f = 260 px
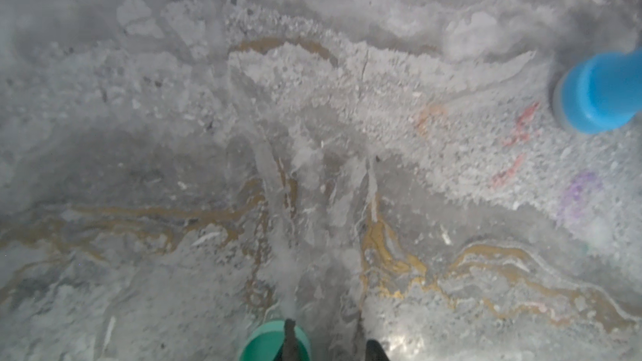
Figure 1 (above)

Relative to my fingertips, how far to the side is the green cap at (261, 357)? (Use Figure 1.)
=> left: 2.5 centimeters
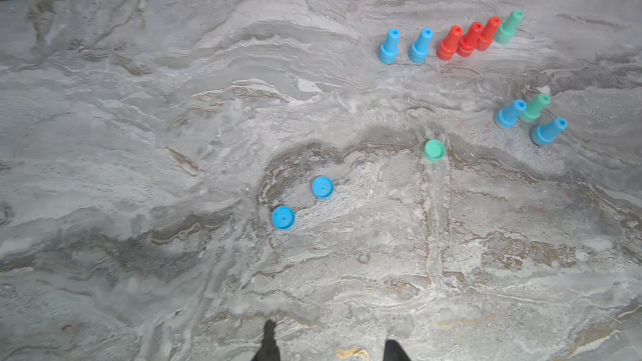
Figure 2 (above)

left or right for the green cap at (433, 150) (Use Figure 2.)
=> right
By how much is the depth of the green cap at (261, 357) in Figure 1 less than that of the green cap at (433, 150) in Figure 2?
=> 24.3 centimeters
